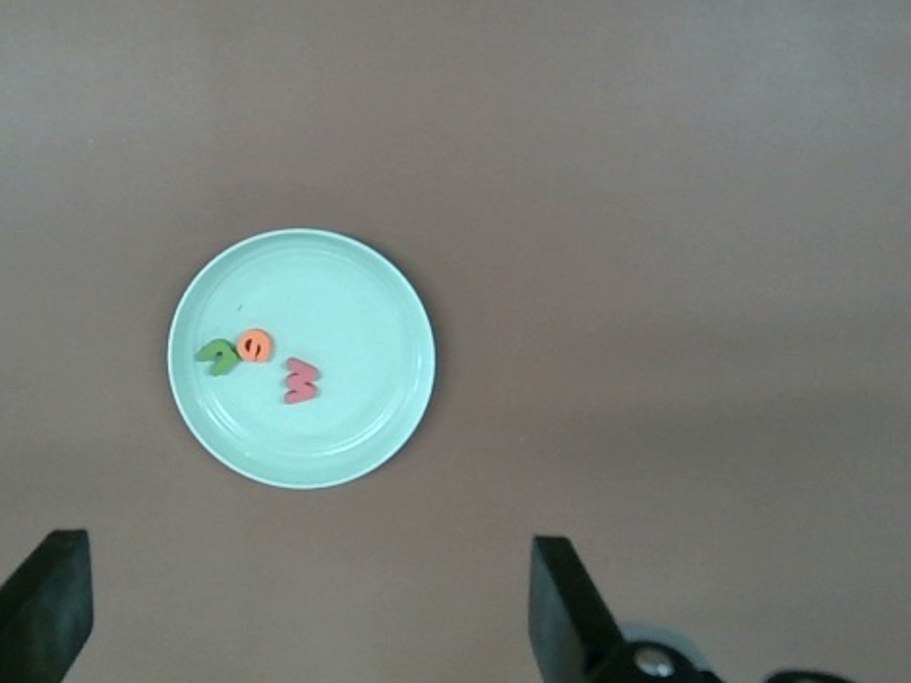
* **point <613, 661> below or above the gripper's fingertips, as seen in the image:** below
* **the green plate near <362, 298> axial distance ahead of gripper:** 40.5 centimetres
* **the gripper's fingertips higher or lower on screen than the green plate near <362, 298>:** lower
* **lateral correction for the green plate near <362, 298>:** right
